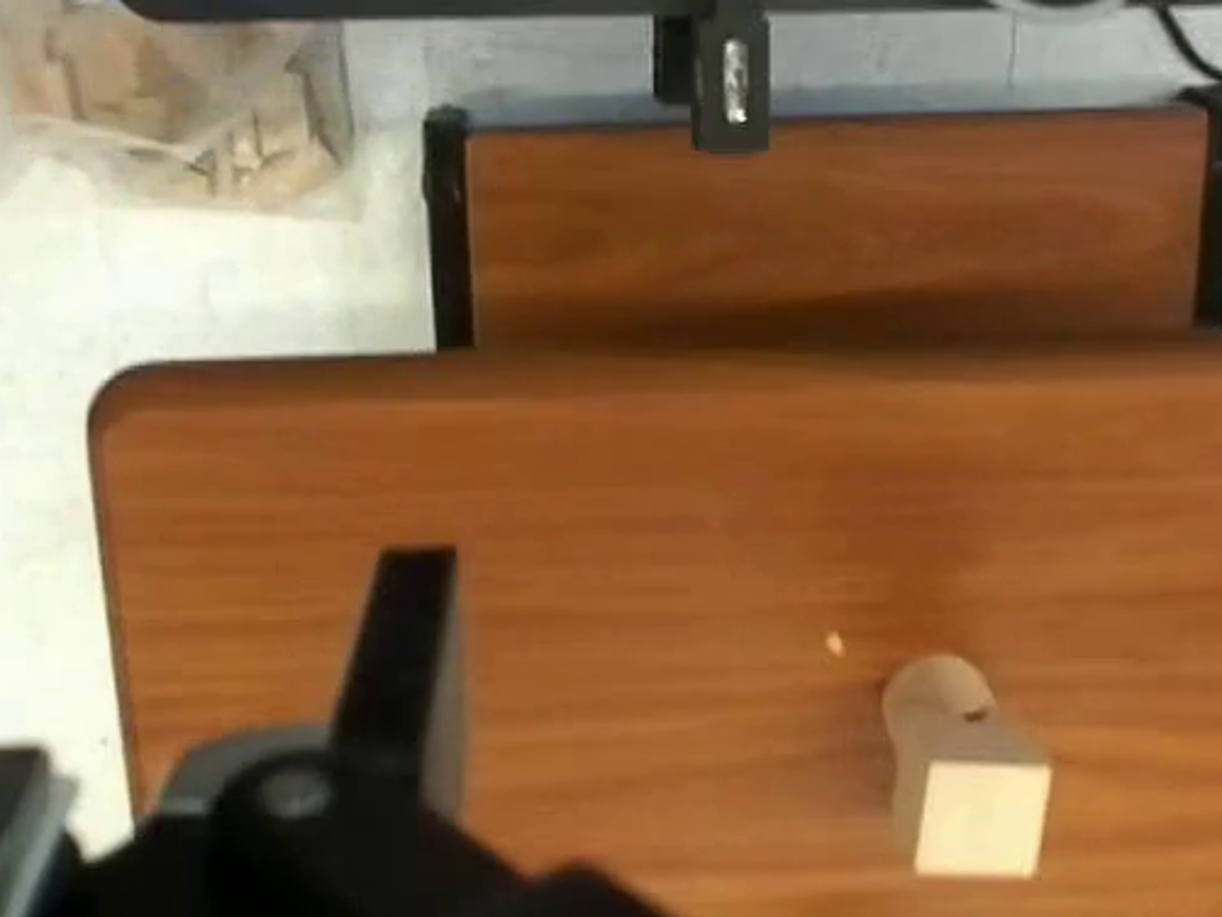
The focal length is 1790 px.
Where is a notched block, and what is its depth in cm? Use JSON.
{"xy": [981, 818], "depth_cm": 44.8}
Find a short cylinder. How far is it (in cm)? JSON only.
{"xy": [935, 686], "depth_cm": 47.7}
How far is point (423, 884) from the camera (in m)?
0.102
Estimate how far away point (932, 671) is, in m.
0.483
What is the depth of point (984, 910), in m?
0.515
